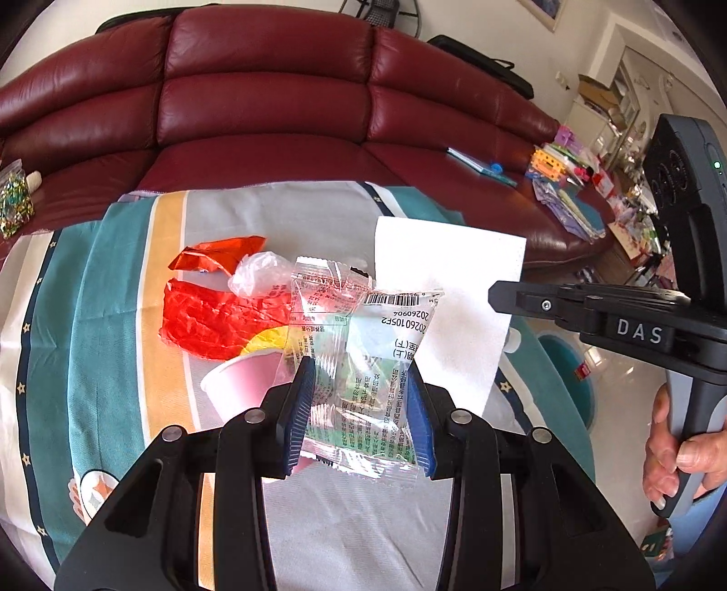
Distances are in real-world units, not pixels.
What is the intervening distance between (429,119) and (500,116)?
1.626ft

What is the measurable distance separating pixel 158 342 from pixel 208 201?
238mm

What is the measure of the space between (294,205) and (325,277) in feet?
1.015

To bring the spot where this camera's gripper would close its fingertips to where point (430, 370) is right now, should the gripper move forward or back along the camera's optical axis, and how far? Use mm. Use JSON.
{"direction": "forward", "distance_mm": 34}

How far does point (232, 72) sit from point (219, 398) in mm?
941

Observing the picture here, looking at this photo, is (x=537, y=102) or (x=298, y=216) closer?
(x=298, y=216)

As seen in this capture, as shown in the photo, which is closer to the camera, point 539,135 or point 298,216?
point 298,216

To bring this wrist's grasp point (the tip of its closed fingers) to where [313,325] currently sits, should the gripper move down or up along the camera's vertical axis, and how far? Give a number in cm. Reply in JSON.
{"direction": "up", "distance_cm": 2.2}

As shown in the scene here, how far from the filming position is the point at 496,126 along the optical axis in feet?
3.606

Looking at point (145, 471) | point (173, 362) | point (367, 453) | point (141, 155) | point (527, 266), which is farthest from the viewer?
point (527, 266)

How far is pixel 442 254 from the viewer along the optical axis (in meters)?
0.171

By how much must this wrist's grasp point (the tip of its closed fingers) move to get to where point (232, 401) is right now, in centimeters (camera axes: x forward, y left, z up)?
(2.9, 8.0, -3.3)

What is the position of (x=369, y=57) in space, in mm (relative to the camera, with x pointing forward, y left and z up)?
(744, -47, 867)

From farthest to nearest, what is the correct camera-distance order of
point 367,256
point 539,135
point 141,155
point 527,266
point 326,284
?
1. point 539,135
2. point 527,266
3. point 141,155
4. point 367,256
5. point 326,284

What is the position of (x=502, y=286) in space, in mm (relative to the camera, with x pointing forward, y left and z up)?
(145, -84, 6)

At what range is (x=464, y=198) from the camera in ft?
2.421

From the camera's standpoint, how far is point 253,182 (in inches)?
20.89

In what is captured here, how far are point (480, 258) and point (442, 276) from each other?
1.13 inches

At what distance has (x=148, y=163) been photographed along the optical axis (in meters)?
0.536

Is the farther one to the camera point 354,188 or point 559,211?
point 559,211

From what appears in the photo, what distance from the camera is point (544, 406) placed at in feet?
0.935

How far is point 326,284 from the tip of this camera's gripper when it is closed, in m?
0.042

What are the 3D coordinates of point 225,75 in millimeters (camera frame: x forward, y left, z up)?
(598, 407, 686)

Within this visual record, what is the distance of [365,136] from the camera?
0.892 m

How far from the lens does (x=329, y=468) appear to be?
19.9 cm

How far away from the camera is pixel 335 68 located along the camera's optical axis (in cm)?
72.8

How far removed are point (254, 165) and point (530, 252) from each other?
0.845m
